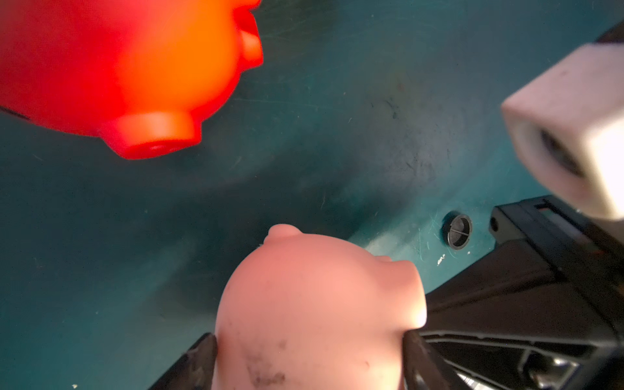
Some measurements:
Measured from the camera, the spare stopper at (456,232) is 21.9 centimetres away.
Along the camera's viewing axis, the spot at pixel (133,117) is 6.8 centimetres out.
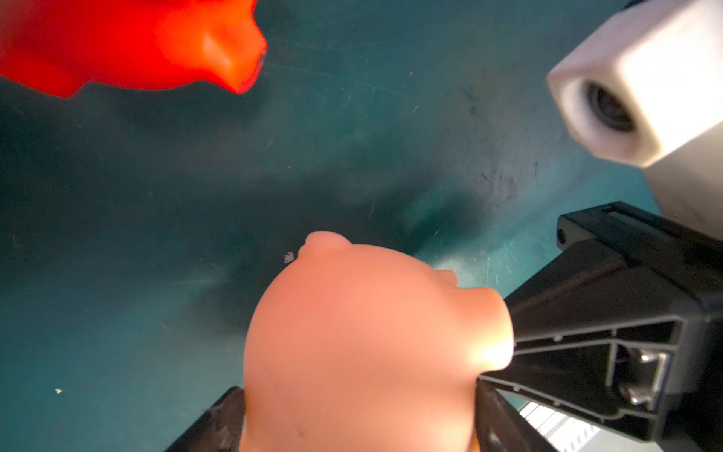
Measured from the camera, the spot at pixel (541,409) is 27.0 centimetres away.
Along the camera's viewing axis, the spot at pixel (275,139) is 13.3 centimetres out.
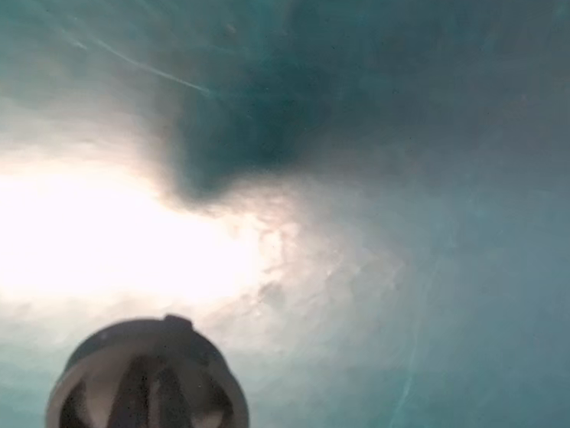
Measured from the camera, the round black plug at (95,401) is 9.8 centimetres away.
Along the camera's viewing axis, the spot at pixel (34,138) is 12.8 centimetres out.
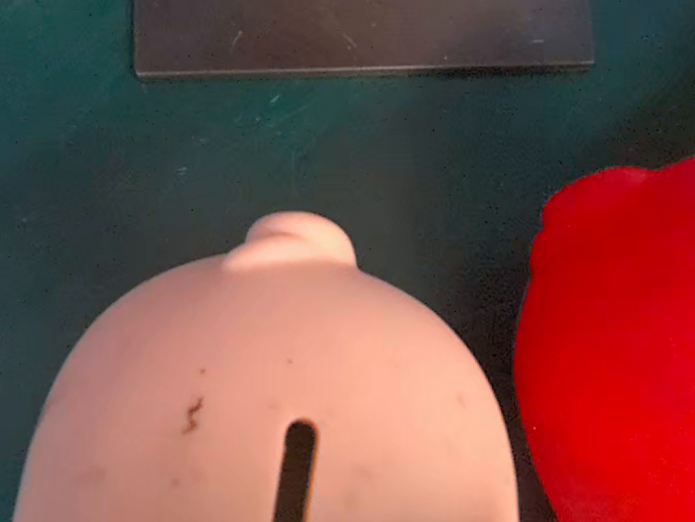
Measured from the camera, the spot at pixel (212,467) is 9.9 centimetres away.
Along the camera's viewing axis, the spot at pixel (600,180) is 16.3 centimetres out.
